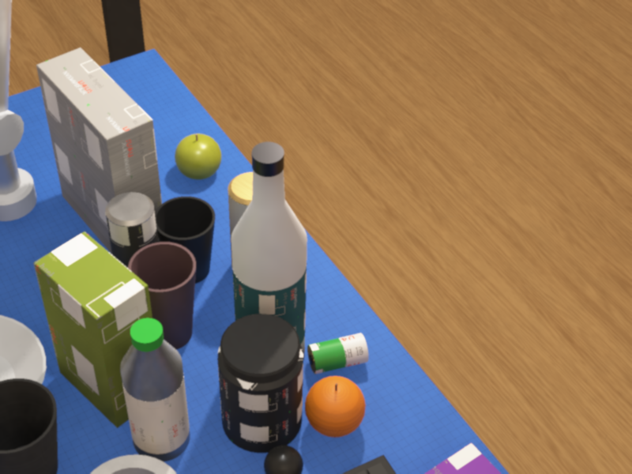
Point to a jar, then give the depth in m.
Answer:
[261, 382], 1.059 m

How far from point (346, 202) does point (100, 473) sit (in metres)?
1.609

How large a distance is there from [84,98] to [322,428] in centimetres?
44.4

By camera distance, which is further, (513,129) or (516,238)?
(513,129)

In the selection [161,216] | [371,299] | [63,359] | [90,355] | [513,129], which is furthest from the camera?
[513,129]

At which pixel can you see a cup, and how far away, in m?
(167, 274), 1.226 m

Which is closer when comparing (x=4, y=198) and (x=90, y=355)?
(x=90, y=355)

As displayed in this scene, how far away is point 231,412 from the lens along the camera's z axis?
1.109m

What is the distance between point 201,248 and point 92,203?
0.152 metres

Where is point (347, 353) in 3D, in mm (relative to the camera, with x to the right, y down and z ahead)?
(35, 127, 1205)

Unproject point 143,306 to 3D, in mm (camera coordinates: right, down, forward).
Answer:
(-169, 68, 1079)

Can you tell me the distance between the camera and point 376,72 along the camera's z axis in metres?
3.005

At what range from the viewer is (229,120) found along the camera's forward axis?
2853mm

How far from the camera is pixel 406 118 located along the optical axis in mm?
2874

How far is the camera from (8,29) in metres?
1.232

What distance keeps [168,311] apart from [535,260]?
1505 millimetres

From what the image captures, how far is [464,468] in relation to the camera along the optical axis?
110.9cm

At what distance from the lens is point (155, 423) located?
108.7 centimetres

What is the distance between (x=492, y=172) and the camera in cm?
273.5
